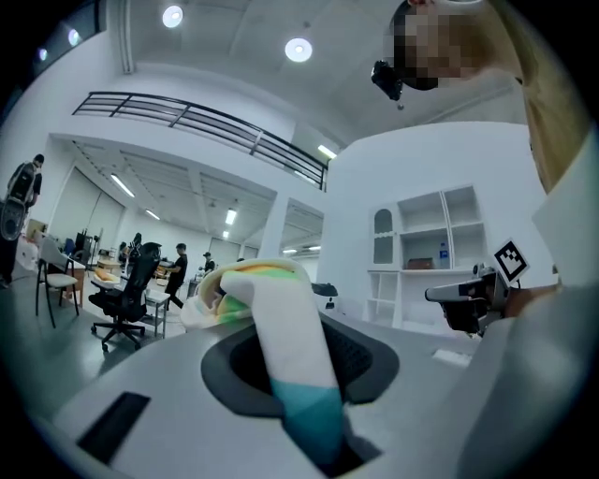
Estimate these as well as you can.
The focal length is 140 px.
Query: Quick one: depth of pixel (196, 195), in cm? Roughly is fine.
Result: The z-distance from the camera to pixel (196, 195) is 276 centimetres.
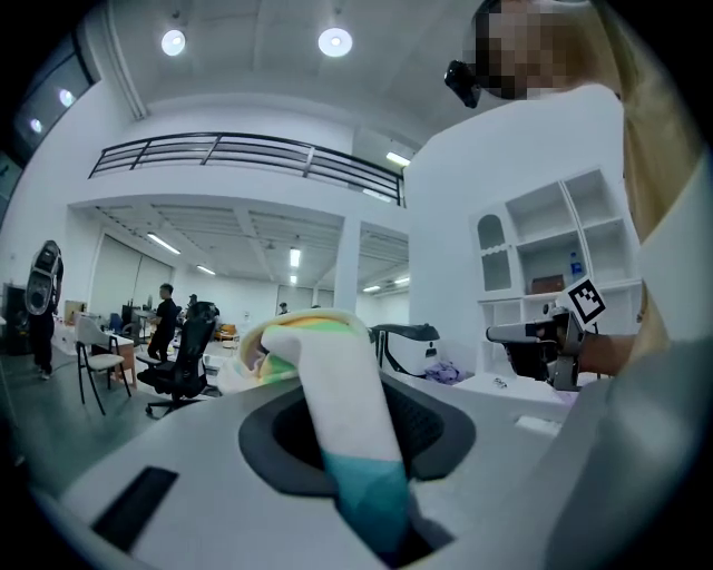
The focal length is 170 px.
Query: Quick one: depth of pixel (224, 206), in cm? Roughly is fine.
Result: The z-distance from the camera to pixel (224, 206) is 184 centimetres.
